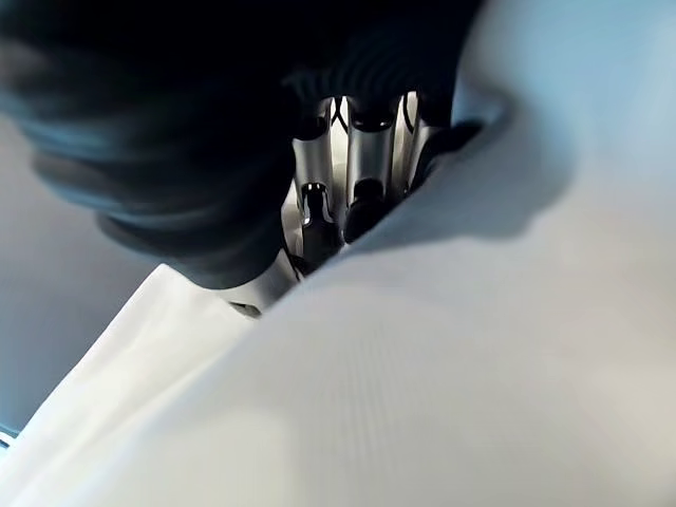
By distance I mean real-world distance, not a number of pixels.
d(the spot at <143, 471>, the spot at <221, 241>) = 4 centimetres
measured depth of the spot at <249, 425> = 6 centimetres
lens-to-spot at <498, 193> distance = 7 centimetres
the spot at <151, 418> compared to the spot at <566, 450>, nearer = the spot at <566, 450>
